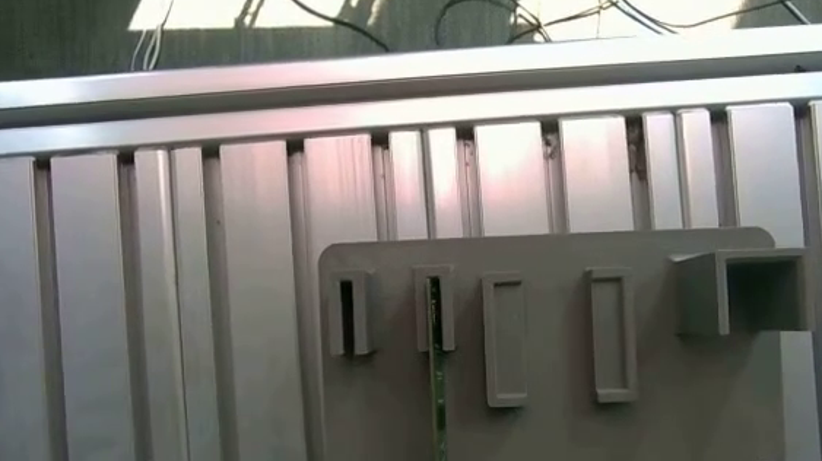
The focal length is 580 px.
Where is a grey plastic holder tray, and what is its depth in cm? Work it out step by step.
Pixel: (613, 359)
Endpoints: (325, 451), (783, 432)
Apparent span = sqrt((783 - 325)^2 + (451 - 432)^2) = 458 px
Actual span: about 20.7 cm
Distance = focal length * actual span / apparent span = 580 * 20.7 / 458 = 26.2 cm
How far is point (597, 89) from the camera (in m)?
0.27
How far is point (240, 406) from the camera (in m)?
0.27
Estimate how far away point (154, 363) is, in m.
0.27
